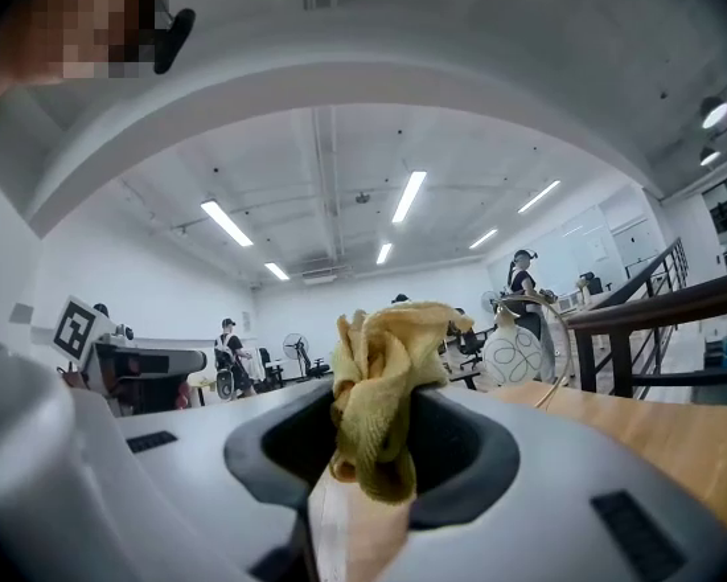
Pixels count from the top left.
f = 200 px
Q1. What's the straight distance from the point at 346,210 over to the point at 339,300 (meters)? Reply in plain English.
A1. Close to 2.67 m.

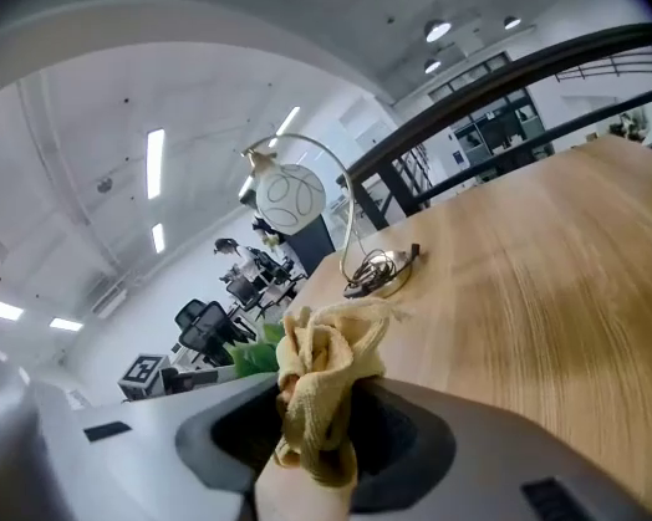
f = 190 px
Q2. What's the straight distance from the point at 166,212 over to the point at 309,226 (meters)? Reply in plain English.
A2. Close to 4.67 m.

